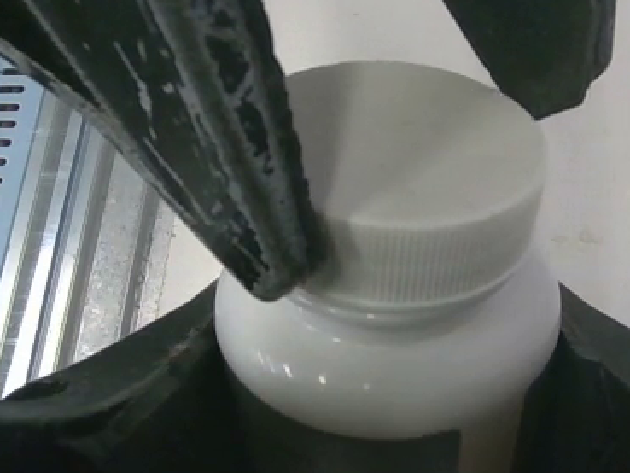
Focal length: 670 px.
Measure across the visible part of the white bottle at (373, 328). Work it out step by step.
Actual span: about 4.8 cm
Edge pixels: (217, 328), (557, 328)
Span in the image = 557 - 217 = 340 px
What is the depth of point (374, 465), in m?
0.087
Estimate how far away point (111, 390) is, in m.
0.078
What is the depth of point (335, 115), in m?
0.089
